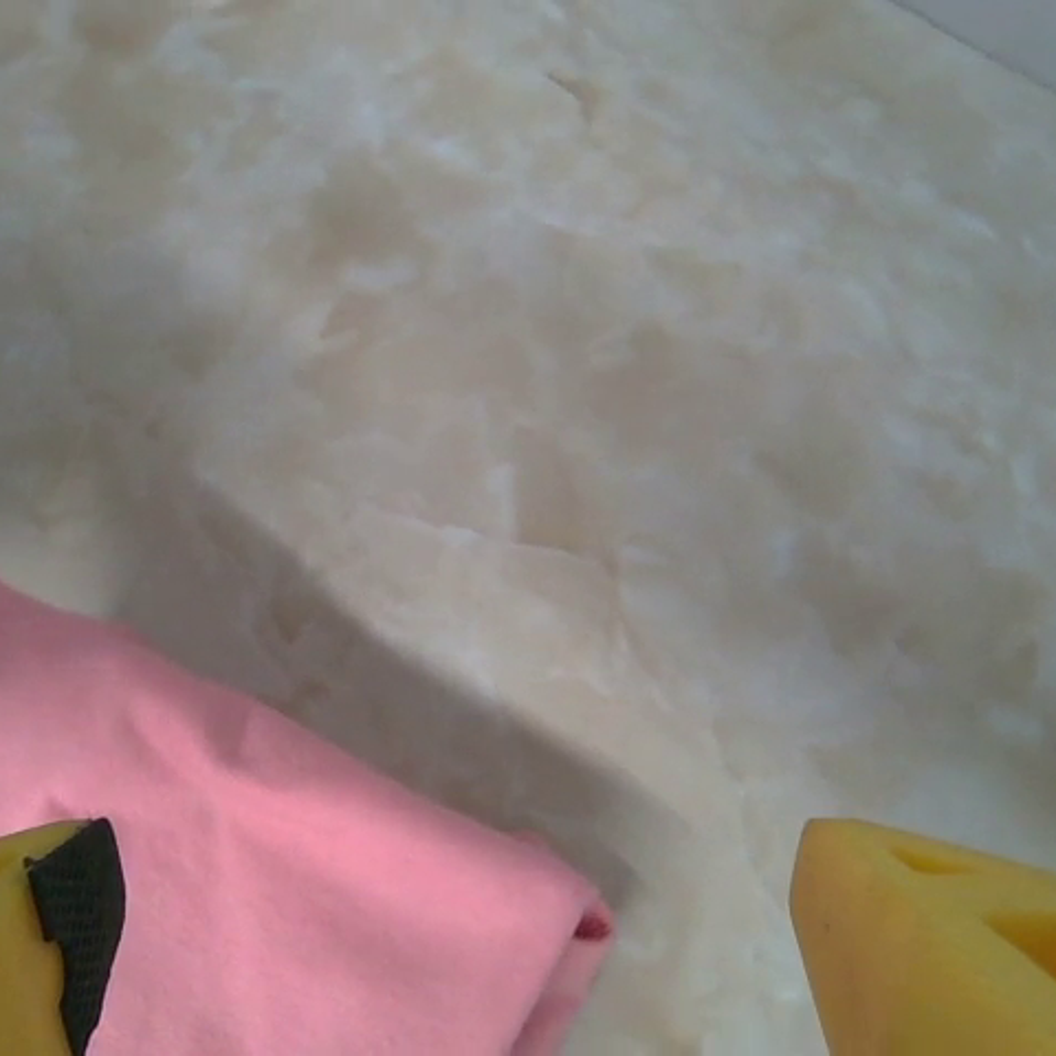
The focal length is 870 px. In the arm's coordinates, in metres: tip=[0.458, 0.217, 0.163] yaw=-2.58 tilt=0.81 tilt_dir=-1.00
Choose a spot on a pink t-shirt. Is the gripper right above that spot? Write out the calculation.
Pink t-shirt: pixel (234, 861)
Where the gripper would land: (459, 862)
Offset right in the image ≈ -0.052 m
Offset up in the image ≈ 0.000 m
Image right, in the arm's axes = (cos(yaw), sin(yaw)) = (cos(-2.58), sin(-2.58)) = (-0.846, -0.533)
Image up, in the arm's axes = (-sin(yaw), cos(yaw)) = (0.533, -0.846)
Move = offset right × image right + offset up × image up = -0.052 × (-0.846, -0.533) + 0.000 × (0.533, -0.846) = (0.044, 0.028) m
Goal = tip + move = (0.458, 0.217) + (0.044, 0.028) = (0.502, 0.245) m
Distance to move = √(0.044² + 0.028²) = 0.052 m
Lined up (within 0.02 m)? 0.052 ≥ 0.02, so no
